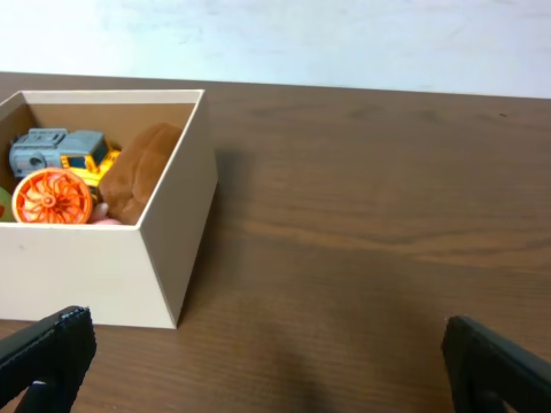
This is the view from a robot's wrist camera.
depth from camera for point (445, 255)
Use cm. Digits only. 31.9
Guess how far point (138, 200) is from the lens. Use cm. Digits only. 28.4
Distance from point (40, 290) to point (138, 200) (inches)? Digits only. 3.5
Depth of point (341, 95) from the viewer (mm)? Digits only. 568
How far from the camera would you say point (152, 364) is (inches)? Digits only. 9.8
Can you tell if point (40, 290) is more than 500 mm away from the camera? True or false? False.
